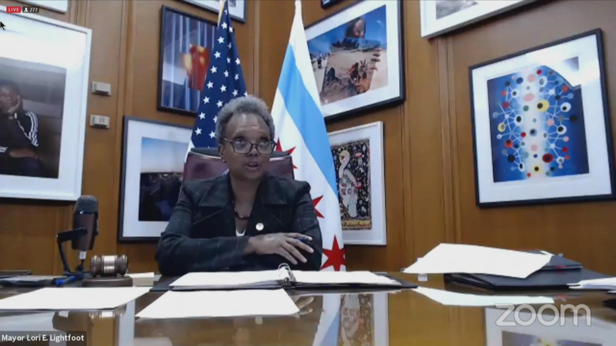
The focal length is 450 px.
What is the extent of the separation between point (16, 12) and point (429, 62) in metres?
2.13

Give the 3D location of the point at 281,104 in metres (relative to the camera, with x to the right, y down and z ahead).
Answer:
(-0.16, -0.41, 2.65)

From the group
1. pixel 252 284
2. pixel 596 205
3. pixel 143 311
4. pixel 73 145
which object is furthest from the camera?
pixel 73 145

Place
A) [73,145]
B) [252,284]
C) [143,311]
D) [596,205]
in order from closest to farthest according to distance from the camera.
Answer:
[143,311] → [252,284] → [596,205] → [73,145]

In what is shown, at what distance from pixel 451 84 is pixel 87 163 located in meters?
1.98

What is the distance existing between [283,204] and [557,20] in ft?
4.56

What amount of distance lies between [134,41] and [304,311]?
2.54m

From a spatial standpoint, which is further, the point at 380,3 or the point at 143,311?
the point at 380,3

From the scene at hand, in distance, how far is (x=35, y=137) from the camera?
228cm

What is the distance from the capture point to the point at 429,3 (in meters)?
2.38

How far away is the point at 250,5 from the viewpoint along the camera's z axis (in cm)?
336

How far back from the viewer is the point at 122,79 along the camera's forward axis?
2641 mm

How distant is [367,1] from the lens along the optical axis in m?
2.71

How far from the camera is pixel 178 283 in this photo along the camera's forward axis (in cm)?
86

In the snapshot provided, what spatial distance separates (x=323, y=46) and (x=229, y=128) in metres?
1.35

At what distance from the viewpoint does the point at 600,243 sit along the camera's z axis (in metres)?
1.70

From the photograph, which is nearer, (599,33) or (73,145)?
(599,33)

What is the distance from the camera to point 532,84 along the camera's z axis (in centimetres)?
193

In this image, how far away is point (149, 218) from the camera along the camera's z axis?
8.61ft

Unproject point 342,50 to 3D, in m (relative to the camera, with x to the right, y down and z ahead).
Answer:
(0.22, -0.77, 2.83)

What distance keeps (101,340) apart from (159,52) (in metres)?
2.63

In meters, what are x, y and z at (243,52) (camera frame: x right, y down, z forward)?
(-0.47, -0.88, 3.29)

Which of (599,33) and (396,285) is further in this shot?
(599,33)
